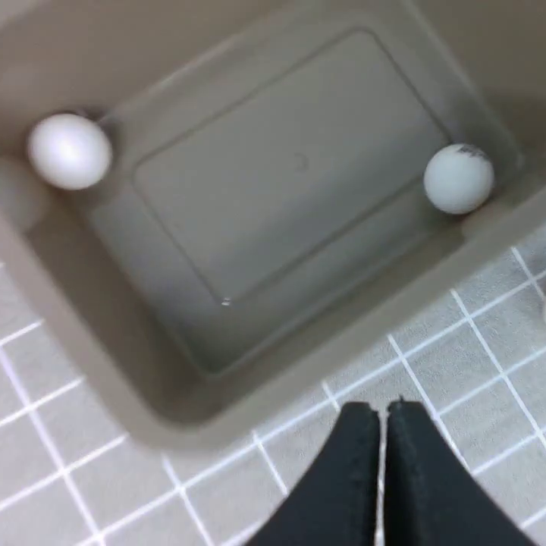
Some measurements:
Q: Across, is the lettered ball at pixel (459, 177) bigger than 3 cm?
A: yes
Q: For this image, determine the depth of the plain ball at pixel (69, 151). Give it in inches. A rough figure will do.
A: 14 in
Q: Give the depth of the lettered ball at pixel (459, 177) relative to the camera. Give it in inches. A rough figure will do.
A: 16 in
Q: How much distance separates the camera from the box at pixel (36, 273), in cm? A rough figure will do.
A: 29 cm
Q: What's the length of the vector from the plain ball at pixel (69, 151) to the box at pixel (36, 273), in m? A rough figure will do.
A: 0.09 m
